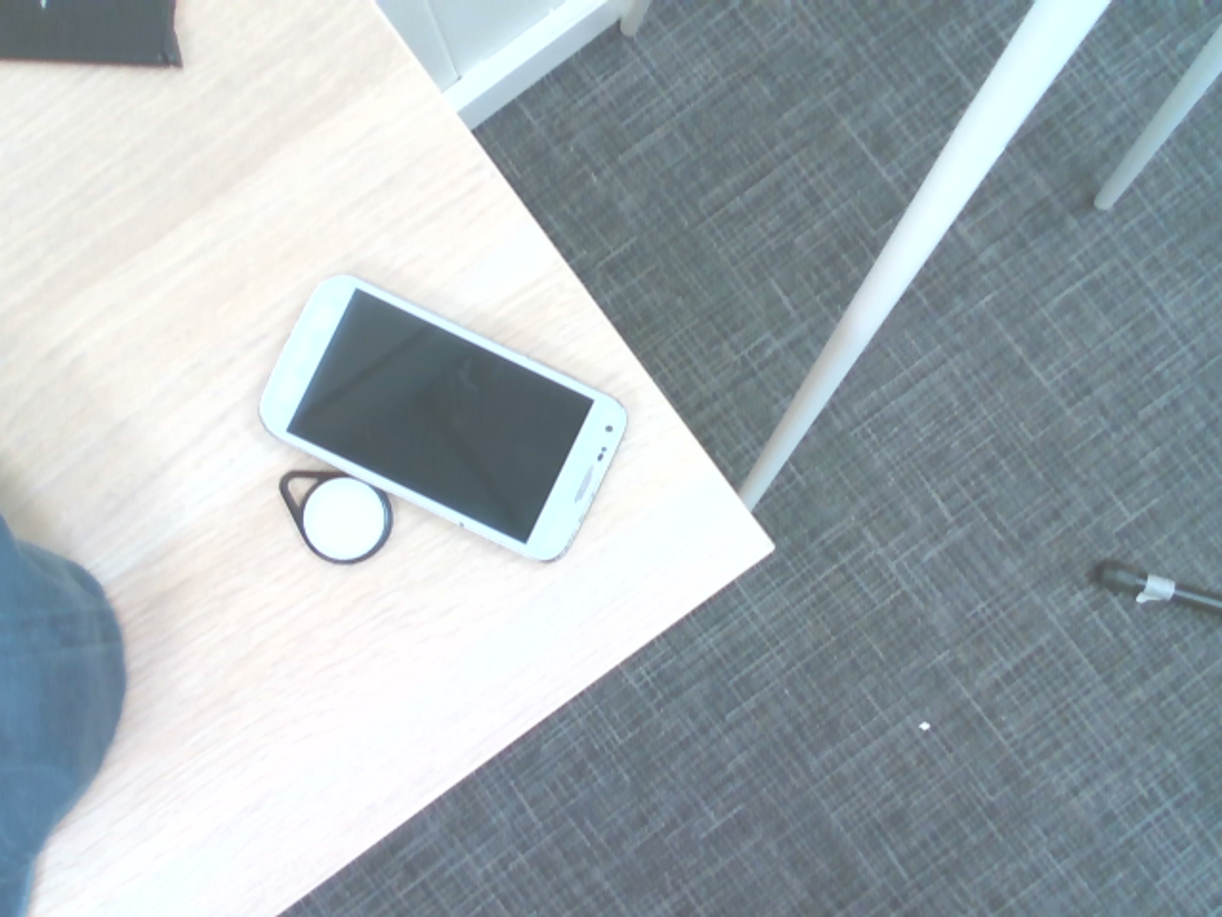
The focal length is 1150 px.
the white phone at <443, 413> grip opening (centimeters) ... 7.0
deeper of the cap at <48, 736> and the round tag at <346, 518> ... round tag
the white phone at <443, 413> maximum length (centimeters) ... 13.8
